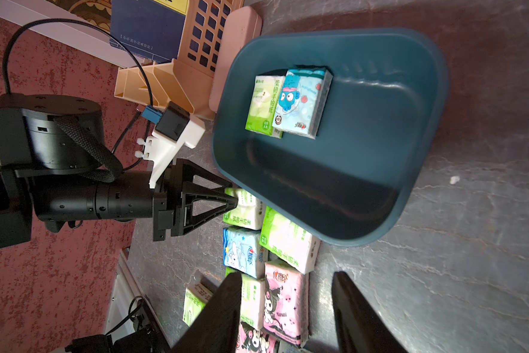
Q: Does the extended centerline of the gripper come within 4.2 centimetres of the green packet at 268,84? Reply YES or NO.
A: NO
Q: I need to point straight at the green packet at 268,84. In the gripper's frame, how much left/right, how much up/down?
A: 2.3 centimetres to the left, 6.3 centimetres up
